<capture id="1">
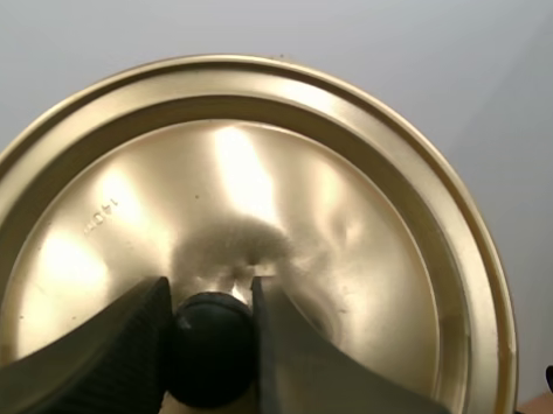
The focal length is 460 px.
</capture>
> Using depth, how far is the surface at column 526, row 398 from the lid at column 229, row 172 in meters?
A straight line from the surface at column 526, row 398 to the lid at column 229, row 172 would be 0.738 m long.
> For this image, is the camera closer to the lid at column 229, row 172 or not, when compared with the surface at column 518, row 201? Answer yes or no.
Yes.
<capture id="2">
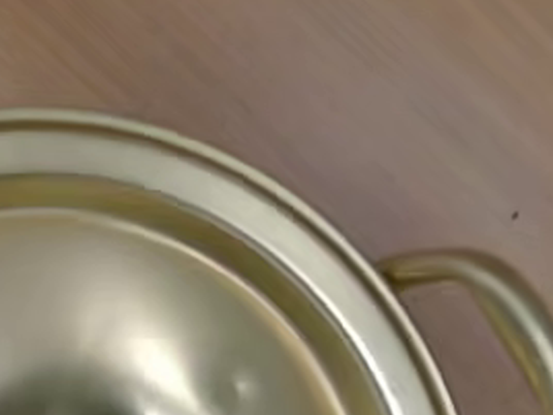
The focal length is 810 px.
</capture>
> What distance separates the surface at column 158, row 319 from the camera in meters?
From where the picture was taken, the surface at column 158, row 319 is about 0.157 m away.
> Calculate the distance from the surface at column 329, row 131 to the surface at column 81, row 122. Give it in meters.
The Euclidean distance from the surface at column 329, row 131 to the surface at column 81, row 122 measures 0.114 m.
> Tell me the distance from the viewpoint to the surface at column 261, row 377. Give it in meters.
From where the picture was taken, the surface at column 261, row 377 is about 0.159 m away.
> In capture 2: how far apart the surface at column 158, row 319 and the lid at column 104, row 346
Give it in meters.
The lid at column 104, row 346 lies at a distance from the surface at column 158, row 319 of about 0.012 m.
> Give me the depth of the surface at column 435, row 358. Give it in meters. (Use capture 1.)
Along the camera's viewing axis, the surface at column 435, row 358 is 0.144 m out.
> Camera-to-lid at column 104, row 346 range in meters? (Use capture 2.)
The lid at column 104, row 346 lies at roughly 0.152 m from the camera.
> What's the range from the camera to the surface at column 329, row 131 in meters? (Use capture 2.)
In camera coordinates, the surface at column 329, row 131 has a depth of 0.258 m.
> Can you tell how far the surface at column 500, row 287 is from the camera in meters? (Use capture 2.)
Seen from the camera, the surface at column 500, row 287 lies at a depth of 0.156 m.
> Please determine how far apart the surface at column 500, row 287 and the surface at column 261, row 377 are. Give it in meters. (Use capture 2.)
Between the surface at column 500, row 287 and the surface at column 261, row 377, the distance is 0.048 m.
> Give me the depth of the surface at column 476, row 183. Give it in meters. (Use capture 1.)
Along the camera's viewing axis, the surface at column 476, row 183 is 0.585 m out.
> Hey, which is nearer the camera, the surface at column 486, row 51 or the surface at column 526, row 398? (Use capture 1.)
Weighing the surface at column 486, row 51 against the surface at column 526, row 398 for camera distance, the nearer is the surface at column 486, row 51.
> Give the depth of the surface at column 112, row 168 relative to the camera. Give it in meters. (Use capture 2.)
In camera coordinates, the surface at column 112, row 168 has a depth of 0.159 m.
